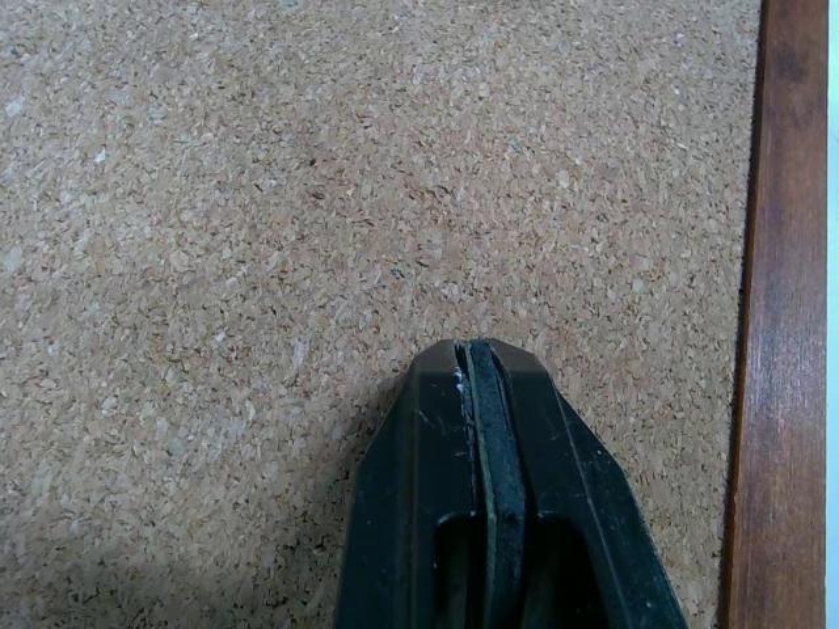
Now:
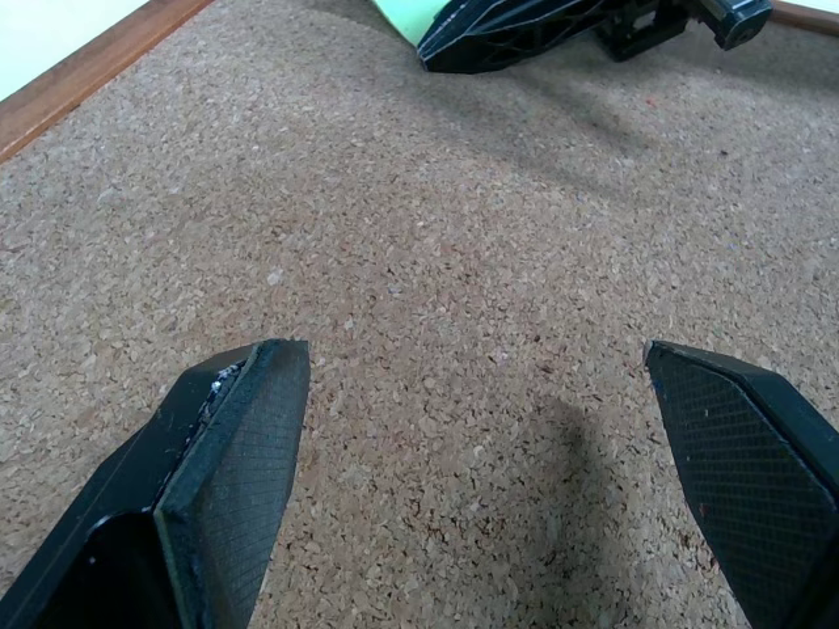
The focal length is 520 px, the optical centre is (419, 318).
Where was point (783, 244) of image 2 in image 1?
[620, 43]
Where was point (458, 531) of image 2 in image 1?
[200, 361]
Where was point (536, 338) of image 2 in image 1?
[311, 162]
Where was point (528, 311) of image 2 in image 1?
[307, 132]
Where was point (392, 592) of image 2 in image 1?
[128, 421]
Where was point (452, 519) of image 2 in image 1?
[196, 350]
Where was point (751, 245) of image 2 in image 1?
[583, 45]
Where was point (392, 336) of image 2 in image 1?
[149, 167]
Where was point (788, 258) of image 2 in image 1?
[621, 59]
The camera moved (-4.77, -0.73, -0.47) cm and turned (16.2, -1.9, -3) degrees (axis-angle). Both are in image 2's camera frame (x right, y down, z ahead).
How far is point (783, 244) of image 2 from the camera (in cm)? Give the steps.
Same point in image 1: (620, 43)
Lens distortion: small
Without the rotation = (620, 43) rotated by (-16.2, 1.9, 3) degrees = (629, 218)
Disparity in x = 629 - 783 = -154 px
Pixels from centre = 629 - 419 = 210 px
Depth = (focal length · move right - pixels from centre · move ahead) / disparity = (520 · (-4.77) - 210 · (-0.47)) / (-154) = (-2480.4 - (-98.7)) / (-154) = -2381.7 / (-154) = 15.5 cm
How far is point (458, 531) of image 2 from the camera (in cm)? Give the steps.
Same point in image 1: (200, 361)
Lens distortion: small
Without the rotation = (200, 361) rotated by (-16.2, 1.9, 3) degrees = (201, 503)
Disparity in x = 201 - 458 = -257 px
Pixels from centre = 201 - 419 = -218 px
Depth = (focal length · move right - pixels from centre · move ahead) / disparity = (520 · (-4.77) - (-218) · (-0.47)) / (-257) = (-2480.4 - 102.46) / (-257) = -2582.86 / (-257) = 10.1 cm
